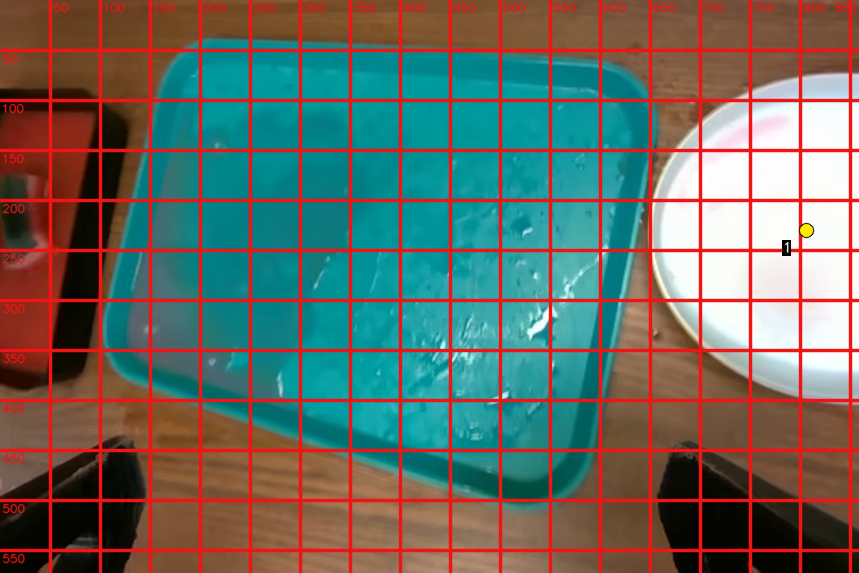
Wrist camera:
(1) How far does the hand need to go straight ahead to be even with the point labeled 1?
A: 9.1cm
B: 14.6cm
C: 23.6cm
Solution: C
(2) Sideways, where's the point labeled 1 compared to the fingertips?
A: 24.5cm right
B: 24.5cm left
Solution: A
